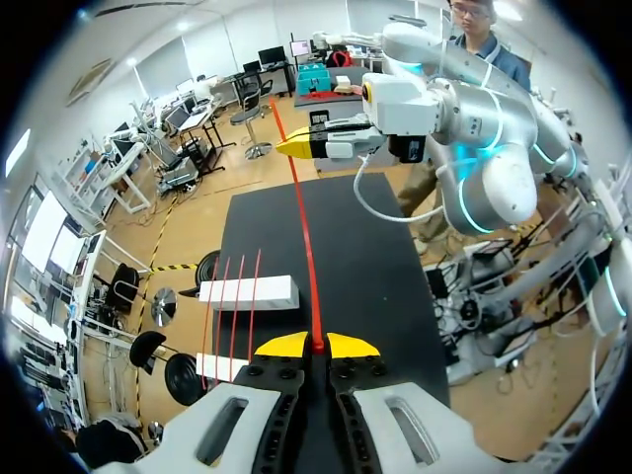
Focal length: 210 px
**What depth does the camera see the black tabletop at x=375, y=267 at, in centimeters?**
It's about 63.4 cm away.

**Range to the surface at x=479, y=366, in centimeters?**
86.1 cm.

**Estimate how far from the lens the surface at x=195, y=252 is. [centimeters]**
Around 172.3 cm.

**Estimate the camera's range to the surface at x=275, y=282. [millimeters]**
The surface at x=275, y=282 sits about 524 mm away.

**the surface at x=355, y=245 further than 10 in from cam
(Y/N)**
Y

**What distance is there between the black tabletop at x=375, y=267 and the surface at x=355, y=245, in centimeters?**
It comes to 10.1 cm.

